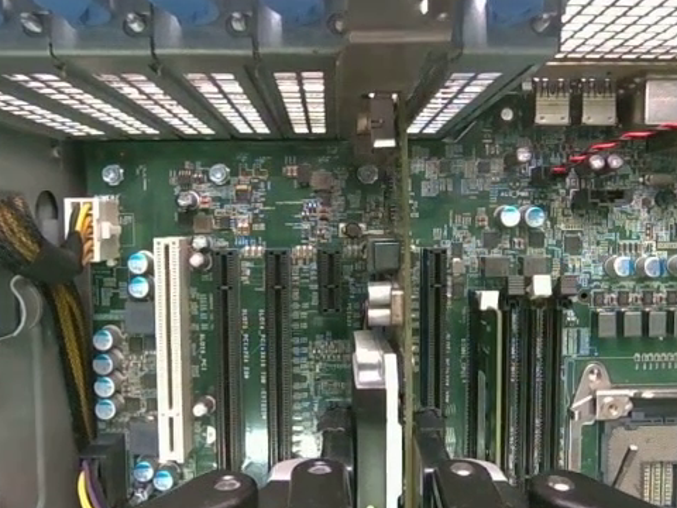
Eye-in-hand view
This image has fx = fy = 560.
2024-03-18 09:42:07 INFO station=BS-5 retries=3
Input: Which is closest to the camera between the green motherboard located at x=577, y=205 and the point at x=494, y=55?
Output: the point at x=494, y=55
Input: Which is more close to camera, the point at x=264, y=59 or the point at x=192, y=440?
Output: the point at x=264, y=59
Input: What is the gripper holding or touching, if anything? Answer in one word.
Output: Card
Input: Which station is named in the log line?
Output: The station in the log line is BS-5.
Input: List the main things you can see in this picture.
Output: A green circuit board with slots and capacitors, a bundle of wires with a white connector, an upright card, a metal case with vents, and a black gripper.
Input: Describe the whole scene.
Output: The camera looks down into an open computer case with a green motherboard covered in slots, chips and capacitors. A black gripper reaches in from the bottom around a card standing upright in the middle. Metal slot covers with mesh vents run along the top, and a bundle of wires runs down the left side.
